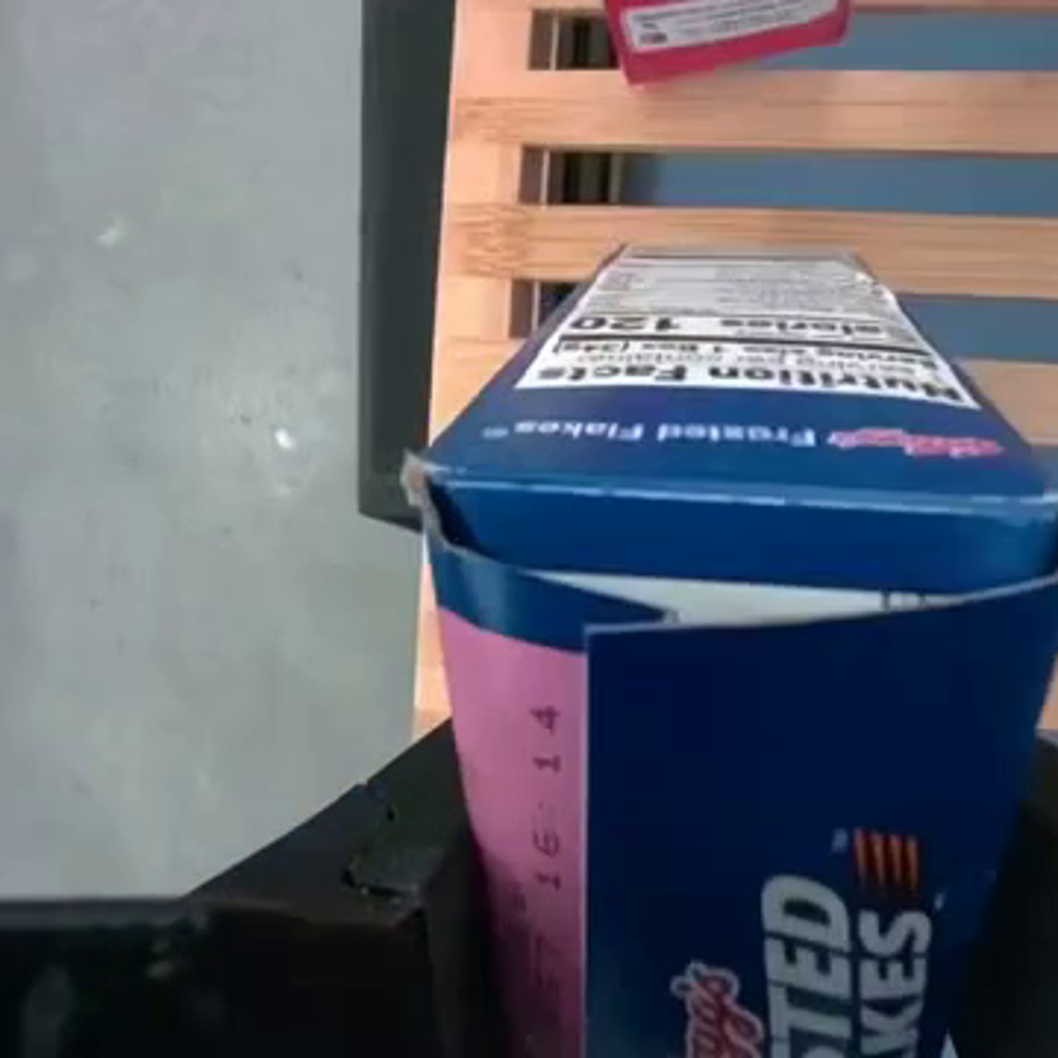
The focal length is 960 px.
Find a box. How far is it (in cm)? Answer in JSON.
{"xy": [759, 545], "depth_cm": 5.9}
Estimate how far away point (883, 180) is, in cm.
18.4
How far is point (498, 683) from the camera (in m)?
0.063
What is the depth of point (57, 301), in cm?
124.4
